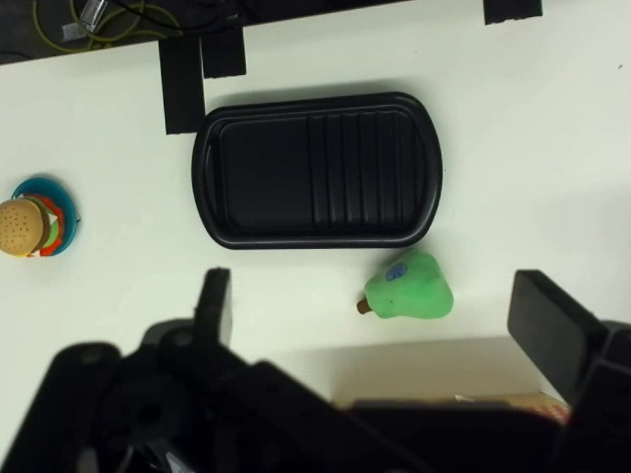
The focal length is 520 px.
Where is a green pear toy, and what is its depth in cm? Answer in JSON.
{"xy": [409, 291], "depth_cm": 49.8}
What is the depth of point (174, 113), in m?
0.583
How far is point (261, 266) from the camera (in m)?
0.582
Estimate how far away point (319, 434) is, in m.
0.081
